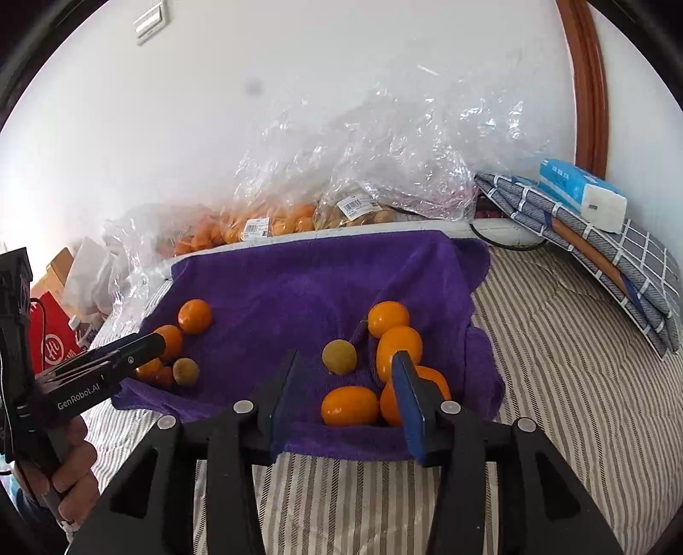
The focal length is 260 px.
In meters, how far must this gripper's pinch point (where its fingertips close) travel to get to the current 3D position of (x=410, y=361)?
0.037

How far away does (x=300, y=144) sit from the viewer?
364 millimetres

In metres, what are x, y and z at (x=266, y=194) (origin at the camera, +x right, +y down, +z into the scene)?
(-0.130, -0.156, 0.395)

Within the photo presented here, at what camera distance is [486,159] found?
0.228m

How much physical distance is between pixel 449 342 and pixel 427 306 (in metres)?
0.047

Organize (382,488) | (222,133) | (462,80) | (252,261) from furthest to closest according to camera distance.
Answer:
(222,133)
(252,261)
(462,80)
(382,488)

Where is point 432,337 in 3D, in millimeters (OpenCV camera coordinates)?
(67, 36, 196)

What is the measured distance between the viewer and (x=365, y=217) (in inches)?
12.99

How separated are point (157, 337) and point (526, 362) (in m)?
0.303

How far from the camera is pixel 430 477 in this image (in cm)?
12.6

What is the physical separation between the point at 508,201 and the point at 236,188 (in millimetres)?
420

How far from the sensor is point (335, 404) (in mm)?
149

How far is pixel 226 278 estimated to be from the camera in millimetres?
309

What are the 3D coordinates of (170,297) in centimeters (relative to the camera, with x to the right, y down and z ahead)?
(-22.0, 0.8, 27.5)

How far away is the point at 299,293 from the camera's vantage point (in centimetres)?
26.9

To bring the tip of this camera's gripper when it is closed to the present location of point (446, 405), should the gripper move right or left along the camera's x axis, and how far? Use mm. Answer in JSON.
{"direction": "right", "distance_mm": 32}

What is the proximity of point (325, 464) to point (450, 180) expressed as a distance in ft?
0.983

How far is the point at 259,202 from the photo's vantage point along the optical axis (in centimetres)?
39.9

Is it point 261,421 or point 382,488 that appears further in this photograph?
point 382,488

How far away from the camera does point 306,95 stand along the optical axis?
0.332 m

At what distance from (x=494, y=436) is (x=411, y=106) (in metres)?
0.343

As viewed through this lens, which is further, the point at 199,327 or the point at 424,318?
the point at 199,327

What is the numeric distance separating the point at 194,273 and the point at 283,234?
0.134m

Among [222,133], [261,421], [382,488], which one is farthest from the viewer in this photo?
[222,133]

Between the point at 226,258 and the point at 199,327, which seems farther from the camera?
the point at 226,258

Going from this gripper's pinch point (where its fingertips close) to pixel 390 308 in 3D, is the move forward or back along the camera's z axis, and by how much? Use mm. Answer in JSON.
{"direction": "forward", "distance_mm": 69}

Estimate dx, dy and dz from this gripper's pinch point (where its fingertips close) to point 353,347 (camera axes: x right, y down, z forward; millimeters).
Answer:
(4, 6, 64)
